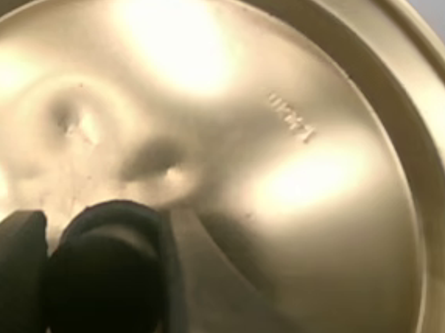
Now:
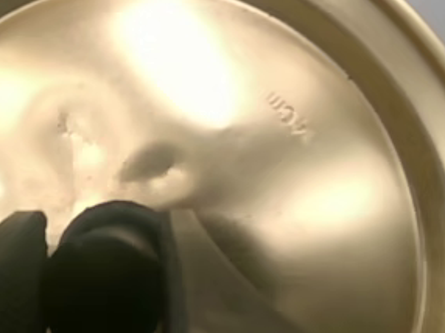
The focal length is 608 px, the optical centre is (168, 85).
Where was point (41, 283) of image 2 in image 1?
on the gripper
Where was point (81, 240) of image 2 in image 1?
on the gripper
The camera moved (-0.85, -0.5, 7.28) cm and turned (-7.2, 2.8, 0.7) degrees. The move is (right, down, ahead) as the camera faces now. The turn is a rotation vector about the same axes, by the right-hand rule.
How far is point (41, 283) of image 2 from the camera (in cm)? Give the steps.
Same point in image 1: it moves with the camera, so can't triangulate
Depth ≈ 11.5 cm
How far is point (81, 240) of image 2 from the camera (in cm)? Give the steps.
Same point in image 1: it moves with the camera, so can't triangulate
Depth ≈ 11.5 cm
